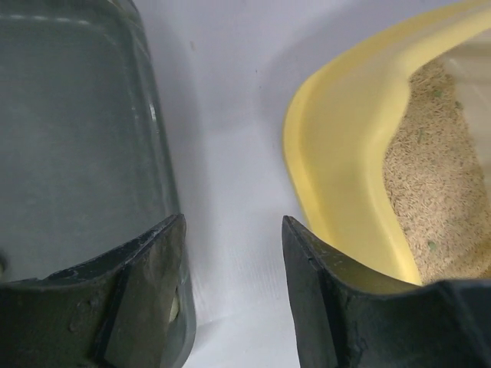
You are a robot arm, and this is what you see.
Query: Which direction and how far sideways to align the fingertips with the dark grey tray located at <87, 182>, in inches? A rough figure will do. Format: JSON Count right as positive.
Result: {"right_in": -6}
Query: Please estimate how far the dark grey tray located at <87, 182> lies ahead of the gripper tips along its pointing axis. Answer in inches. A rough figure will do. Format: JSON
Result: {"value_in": 4}
